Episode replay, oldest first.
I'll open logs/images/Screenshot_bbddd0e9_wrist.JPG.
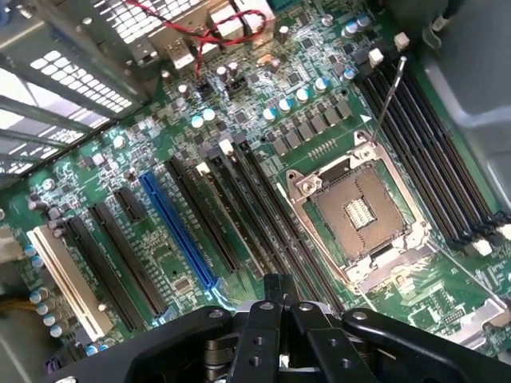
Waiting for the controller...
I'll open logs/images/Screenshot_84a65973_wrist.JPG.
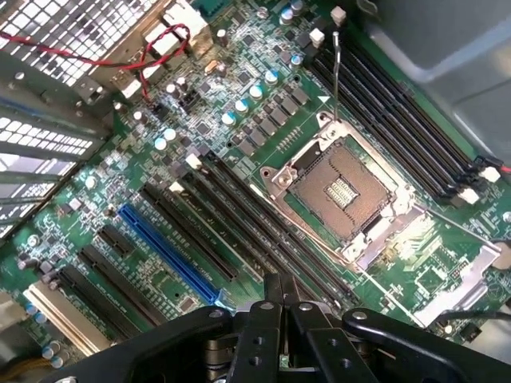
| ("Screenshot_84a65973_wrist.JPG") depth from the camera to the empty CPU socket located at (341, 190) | 22 cm |
